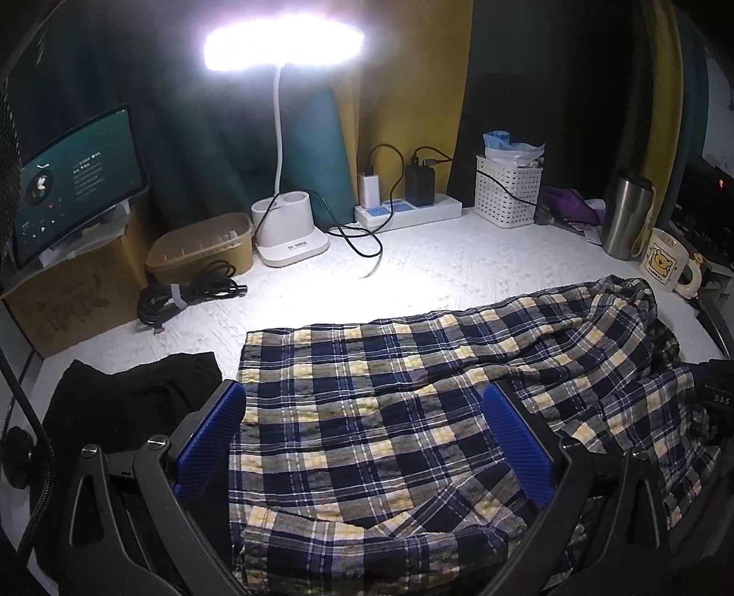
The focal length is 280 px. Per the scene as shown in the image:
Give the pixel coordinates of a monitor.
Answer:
[73, 179]

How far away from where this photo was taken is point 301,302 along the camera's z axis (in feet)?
1.024

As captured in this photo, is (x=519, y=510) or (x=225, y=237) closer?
(x=519, y=510)

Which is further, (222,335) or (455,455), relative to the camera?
(222,335)

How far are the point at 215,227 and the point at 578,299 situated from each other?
0.494 meters

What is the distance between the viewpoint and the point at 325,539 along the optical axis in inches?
4.74

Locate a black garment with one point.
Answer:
[128,394]

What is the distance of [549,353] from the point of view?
22.9cm

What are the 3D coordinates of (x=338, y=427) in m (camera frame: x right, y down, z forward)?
(-0.021, 0.094, 0.195)

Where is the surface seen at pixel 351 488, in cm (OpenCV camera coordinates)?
(-1.1, 12.5, 16.0)

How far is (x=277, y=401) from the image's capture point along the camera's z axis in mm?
212

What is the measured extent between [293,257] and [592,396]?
0.387 m

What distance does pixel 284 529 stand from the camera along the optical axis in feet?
0.417

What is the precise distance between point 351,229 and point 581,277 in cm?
37.5

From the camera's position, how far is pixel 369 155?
16.64 inches

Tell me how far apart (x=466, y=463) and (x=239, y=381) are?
19.9cm

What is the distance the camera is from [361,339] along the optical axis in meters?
0.262

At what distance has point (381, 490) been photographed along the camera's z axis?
158mm

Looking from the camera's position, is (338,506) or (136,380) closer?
(338,506)
